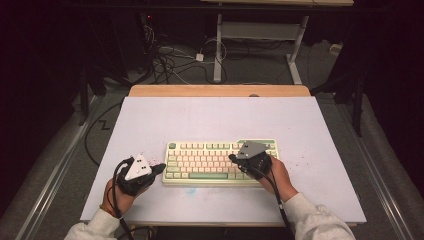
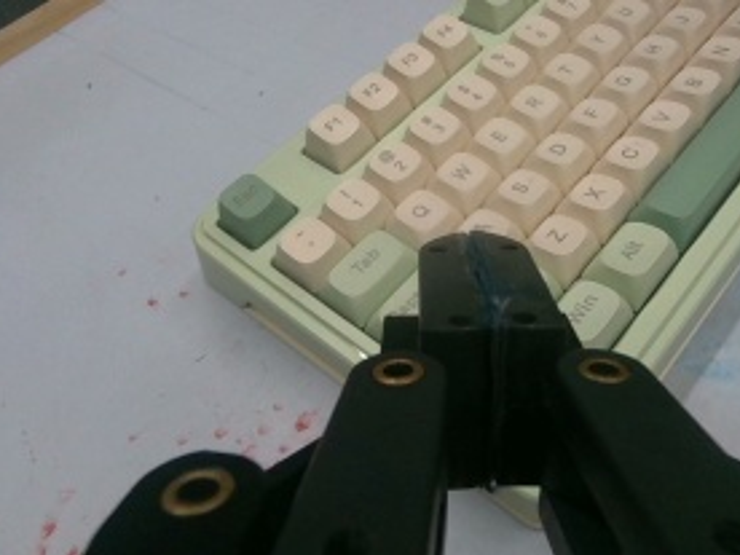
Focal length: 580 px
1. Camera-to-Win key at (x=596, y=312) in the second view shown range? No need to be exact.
146mm
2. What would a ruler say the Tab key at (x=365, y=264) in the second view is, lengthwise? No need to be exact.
26mm
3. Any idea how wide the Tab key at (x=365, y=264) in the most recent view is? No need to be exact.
16mm
